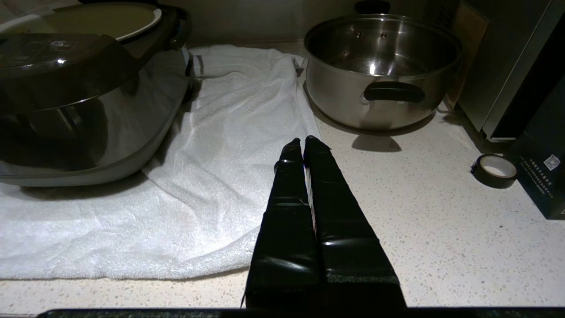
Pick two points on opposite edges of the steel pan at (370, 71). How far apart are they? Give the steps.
True size ≈ 22.5 cm
Edge pixels: (306, 71), (453, 71)
Size in pixels = 453 - 306 = 147 px
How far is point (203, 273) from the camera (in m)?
0.309
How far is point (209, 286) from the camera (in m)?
0.314
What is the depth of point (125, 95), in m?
0.332
